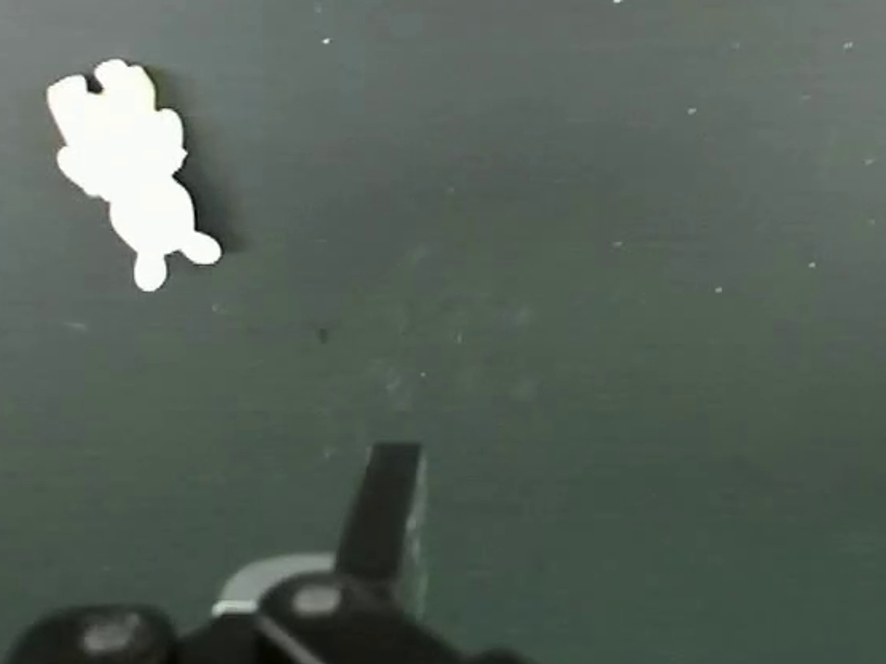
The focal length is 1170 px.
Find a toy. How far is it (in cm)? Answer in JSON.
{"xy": [125, 166], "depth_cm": 49.6}
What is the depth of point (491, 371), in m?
0.590
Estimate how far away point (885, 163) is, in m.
0.530
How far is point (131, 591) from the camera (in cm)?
67.2
